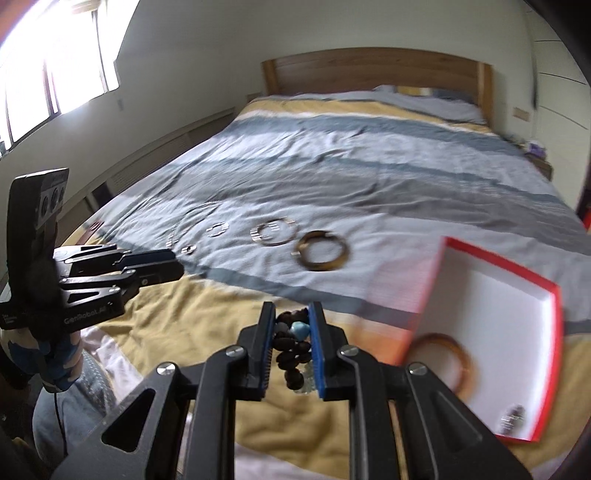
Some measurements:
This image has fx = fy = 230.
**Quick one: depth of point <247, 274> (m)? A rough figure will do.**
0.31

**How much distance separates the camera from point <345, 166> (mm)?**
539

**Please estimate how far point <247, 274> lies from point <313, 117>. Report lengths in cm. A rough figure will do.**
109

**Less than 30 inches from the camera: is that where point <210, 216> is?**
yep

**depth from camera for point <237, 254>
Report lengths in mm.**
343

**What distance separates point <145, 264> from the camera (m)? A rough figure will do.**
0.15

